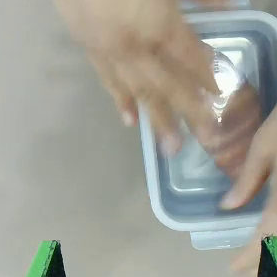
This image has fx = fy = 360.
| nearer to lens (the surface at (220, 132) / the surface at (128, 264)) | surface at (220, 132) |
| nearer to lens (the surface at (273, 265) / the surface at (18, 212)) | surface at (273, 265) |
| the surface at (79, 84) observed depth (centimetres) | 36.7 |
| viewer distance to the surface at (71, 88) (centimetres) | 36.9 |
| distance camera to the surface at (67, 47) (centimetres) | 36.1 |
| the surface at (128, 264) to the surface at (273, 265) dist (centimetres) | 31.6 |
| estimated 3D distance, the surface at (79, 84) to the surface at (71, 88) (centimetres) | 1.0 |
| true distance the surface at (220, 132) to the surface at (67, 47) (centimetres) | 17.5 |
